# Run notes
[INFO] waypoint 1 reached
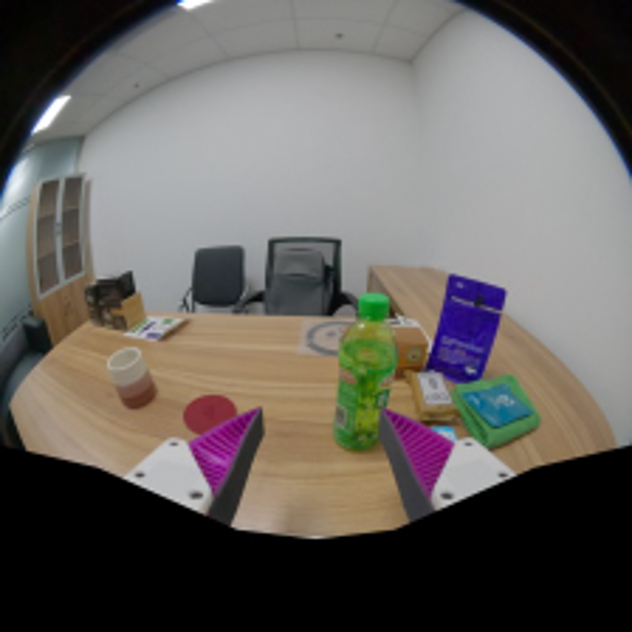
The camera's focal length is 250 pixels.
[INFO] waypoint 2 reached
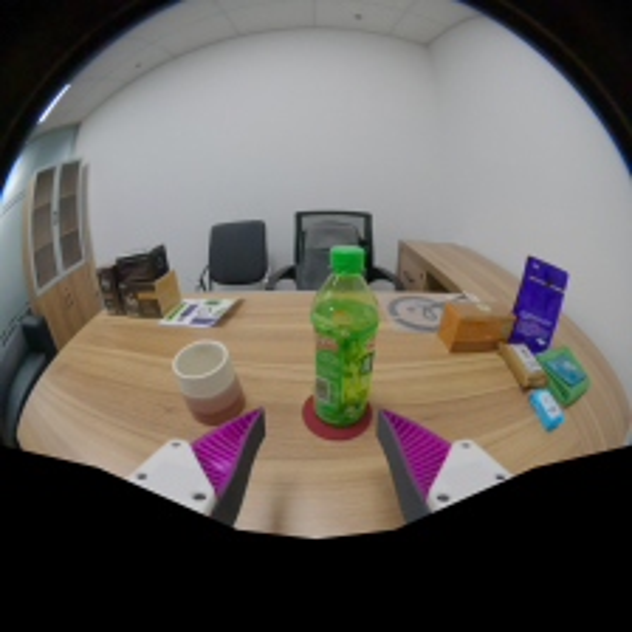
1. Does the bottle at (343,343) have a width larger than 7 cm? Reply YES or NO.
NO
